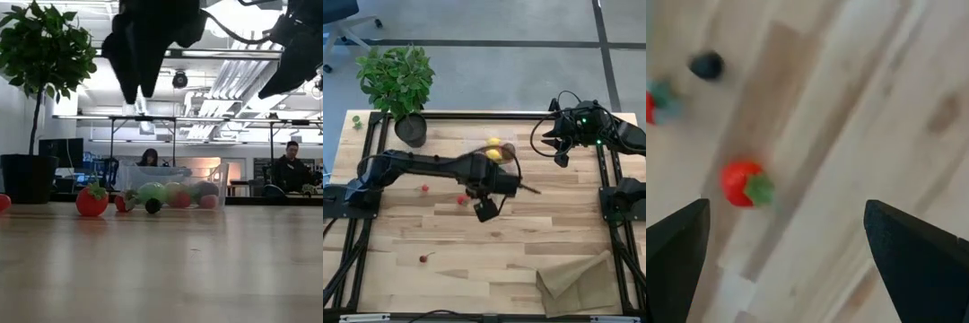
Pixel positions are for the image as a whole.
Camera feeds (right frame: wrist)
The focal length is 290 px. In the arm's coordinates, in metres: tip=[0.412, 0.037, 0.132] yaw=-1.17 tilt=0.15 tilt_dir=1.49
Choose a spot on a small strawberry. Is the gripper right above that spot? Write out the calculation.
Small strawberry: pixel (654, 102)
Where the gripper would land: (803, 141)
Gap right in the picture ≈ -0.115 m
Gap up in the picture ≈ 0.034 m
Picture right, in the arm's axes = (cos(yaw), sin(yaw)) = (cos(-1.17), sin(-1.17)) = (0.390, -0.921)
Picture up, in the arm's axes = (-sin(yaw), cos(yaw)) = (0.921, 0.390)
Move = gap right * picture right + gap up * picture up = -0.115 * (0.390, -0.921) + 0.034 * (0.921, 0.390) = (-0.014, 0.119) m
New position = tip + move = (0.412, 0.037) + (-0.014, 0.119) = (0.398, 0.156) m
Distance to move = sqrt((-0.014)^2 + 0.119^2) = 0.120 m
Lined up (within 0.02 m)? 0.120 >= 0.02, so no
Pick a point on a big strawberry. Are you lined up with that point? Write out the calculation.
Big strawberry: pixel (746, 183)
Where the gripper would land: (803, 141)
Gap right in the picture ≈ -0.043 m
Gap up in the picture ≈ -0.028 m
Picture right, in the arm's axes = (cos(yaw), sin(yaw)) = (cos(-1.17), sin(-1.17)) = (0.390, -0.921)
Picture up, in the arm's axes = (-sin(yaw), cos(yaw)) = (0.921, 0.390)
Move = gap right * picture right + gap up * picture up = -0.043 * (0.390, -0.921) + (-0.028) * (0.921, 0.390) = (-0.043, 0.029) m
New position = tip + move = (0.412, 0.037) + (-0.043, 0.029) = (0.369, 0.066) m
Distance to move = sqrt((-0.043)^2 + 0.029^2) = 0.052 m
Lined up (within 0.02 m)? 0.052 >= 0.02, so no
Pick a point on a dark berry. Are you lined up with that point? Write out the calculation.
Dark berry: pixel (706, 65)
Where the gripper would land: (803, 141)
Gap right in the picture ≈ -0.072 m
Gap up in the picture ≈ 0.060 m
Picture right, in the arm's axes = (cos(yaw), sin(yaw)) = (cos(-1.17), sin(-1.17)) = (0.390, -0.921)
Picture up, in the arm's axes = (-sin(yaw), cos(yaw)) = (0.921, 0.390)
Move = gap right * picture right + gap up * picture up = -0.072 * (0.390, -0.921) + 0.060 * (0.921, 0.390) = (0.027, 0.090) m
New position = tip + move = (0.412, 0.037) + (0.027, 0.090) = (0.439, 0.127) m
Distance to move = sqrt(0.027^2 + 0.090^2) = 0.094 m
Lined up (within 0.02 m)? 0.094 >= 0.02, so no
